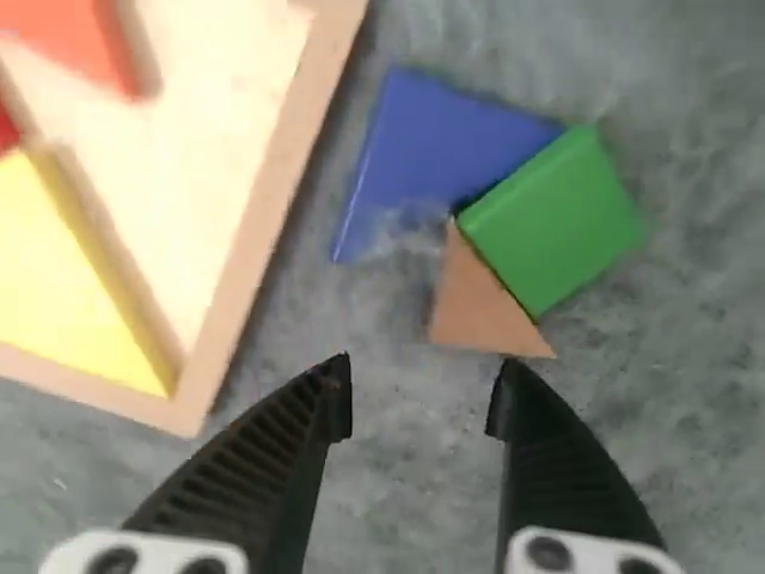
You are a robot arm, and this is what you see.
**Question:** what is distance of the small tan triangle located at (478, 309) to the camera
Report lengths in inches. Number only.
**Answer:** 5.4

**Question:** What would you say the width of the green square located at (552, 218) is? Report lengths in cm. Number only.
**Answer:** 3.6

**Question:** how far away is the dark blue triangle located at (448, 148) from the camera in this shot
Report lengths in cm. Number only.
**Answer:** 12.6

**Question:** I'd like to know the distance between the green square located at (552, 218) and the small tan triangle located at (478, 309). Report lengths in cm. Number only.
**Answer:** 2.9

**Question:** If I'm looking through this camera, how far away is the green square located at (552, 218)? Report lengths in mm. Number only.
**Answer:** 128

